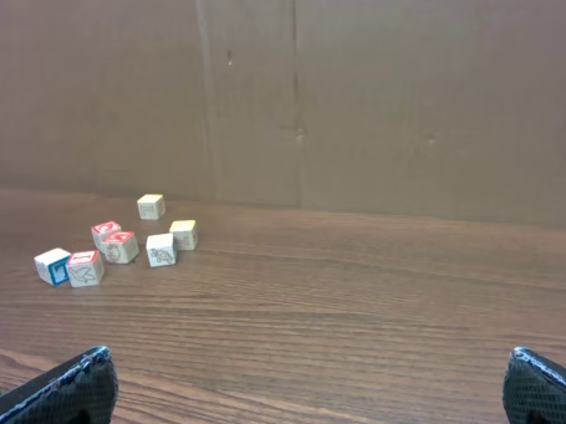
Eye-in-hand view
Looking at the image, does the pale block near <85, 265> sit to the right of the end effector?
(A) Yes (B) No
B
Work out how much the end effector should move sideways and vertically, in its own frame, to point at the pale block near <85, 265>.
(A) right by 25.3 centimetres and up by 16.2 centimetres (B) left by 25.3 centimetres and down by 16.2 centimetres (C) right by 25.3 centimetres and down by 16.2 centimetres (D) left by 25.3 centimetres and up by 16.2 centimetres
B
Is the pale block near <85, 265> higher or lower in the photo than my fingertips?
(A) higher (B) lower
A
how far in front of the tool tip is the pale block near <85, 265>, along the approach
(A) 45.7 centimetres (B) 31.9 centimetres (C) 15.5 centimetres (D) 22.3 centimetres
B
